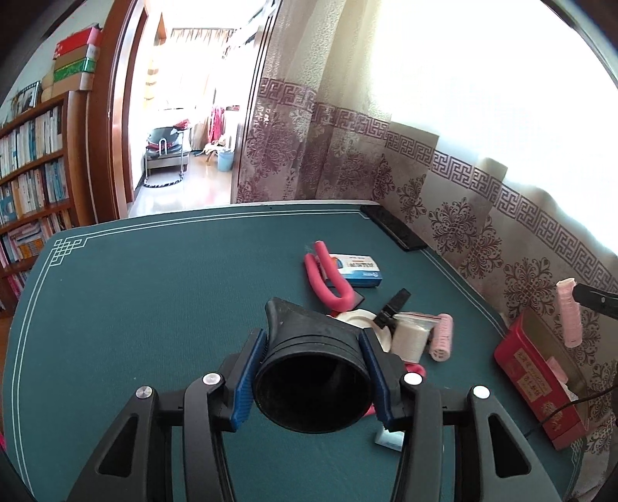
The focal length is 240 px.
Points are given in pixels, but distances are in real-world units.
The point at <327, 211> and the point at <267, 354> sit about 43.7 cm from each other.
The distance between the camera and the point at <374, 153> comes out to 52.9 cm.
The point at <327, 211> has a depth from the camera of 49.7 cm.
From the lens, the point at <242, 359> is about 8.8 cm away.
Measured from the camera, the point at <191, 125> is 243.7 cm away.
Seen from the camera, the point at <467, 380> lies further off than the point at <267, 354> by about 14.4 cm.
